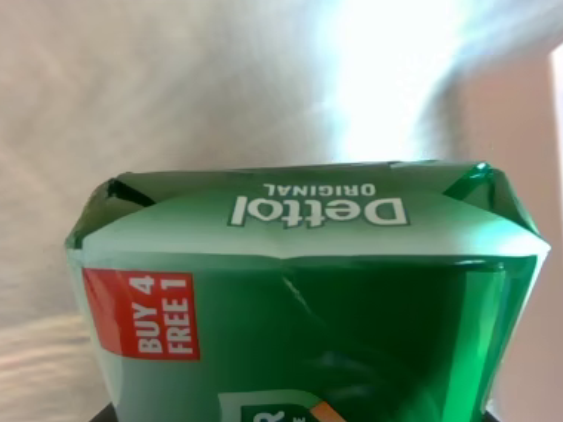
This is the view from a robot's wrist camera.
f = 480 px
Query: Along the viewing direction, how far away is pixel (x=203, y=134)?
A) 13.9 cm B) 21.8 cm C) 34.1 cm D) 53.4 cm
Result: B) 21.8 cm
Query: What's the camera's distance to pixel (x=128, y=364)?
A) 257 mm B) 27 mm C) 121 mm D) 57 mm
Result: D) 57 mm
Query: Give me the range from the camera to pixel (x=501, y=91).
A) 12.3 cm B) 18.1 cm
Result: B) 18.1 cm
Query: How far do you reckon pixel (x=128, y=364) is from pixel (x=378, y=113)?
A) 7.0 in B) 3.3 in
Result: A) 7.0 in
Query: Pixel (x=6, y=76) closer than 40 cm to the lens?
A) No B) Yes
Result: B) Yes
